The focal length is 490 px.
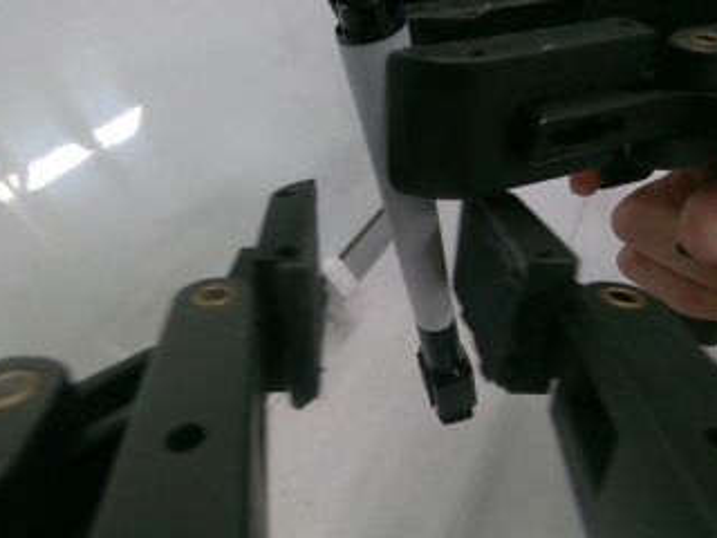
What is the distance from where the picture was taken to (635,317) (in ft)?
0.243

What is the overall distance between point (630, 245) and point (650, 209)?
13mm

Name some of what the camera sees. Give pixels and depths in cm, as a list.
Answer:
- slim white marker pen (420, 240): 10.5 cm

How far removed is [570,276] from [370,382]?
0.571 feet

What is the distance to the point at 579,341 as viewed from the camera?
0.242 ft

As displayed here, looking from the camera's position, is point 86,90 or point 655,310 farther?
point 86,90

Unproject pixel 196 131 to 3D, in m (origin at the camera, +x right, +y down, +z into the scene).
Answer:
(-0.068, -0.058, 0.203)

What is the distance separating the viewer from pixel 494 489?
0.218 metres

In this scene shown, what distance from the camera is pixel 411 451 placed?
0.223 metres

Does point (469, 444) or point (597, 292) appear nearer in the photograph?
point (597, 292)

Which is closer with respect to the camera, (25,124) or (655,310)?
(655,310)

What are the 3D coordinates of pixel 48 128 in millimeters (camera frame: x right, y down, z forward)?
(-109, -49, 170)

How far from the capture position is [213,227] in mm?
204

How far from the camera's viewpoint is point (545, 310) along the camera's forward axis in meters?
0.080

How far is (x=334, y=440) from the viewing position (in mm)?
219

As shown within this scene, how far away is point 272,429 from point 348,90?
0.595 feet

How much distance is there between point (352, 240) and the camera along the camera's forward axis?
25.5 centimetres

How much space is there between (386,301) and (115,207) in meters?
0.149
